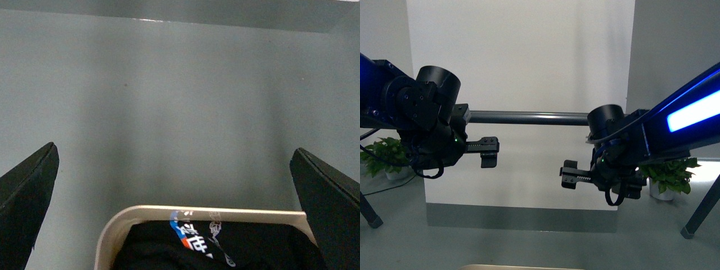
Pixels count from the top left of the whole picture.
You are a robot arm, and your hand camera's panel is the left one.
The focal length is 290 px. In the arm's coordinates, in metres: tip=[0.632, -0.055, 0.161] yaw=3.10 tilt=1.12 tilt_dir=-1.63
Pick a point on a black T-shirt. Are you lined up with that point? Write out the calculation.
Black T-shirt: pixel (218, 248)
Spot straight below the gripper: (137, 261)
Error right in the picture ≈ 0.125 m
Error up in the picture ≈ 0.019 m
Picture right, in the arm's axes = (cos(yaw), sin(yaw)) = (cos(3.10), sin(3.10)) = (-0.999, 0.042)
Picture up, in the arm's axes = (-sin(yaw), cos(yaw)) = (-0.042, -0.999)
Move = error right × picture right + error up × picture up = 0.125 × (-0.999, 0.042) + 0.019 × (-0.042, -0.999) = (-0.126, -0.014) m
Target = tip + move = (0.632, -0.055) + (-0.126, -0.014) = (0.506, -0.069) m
Length of the move = √((-0.126)² + (-0.014)²) = 0.127 m
Lined up (within 0.02 m)? 0.127 ≥ 0.02, so no
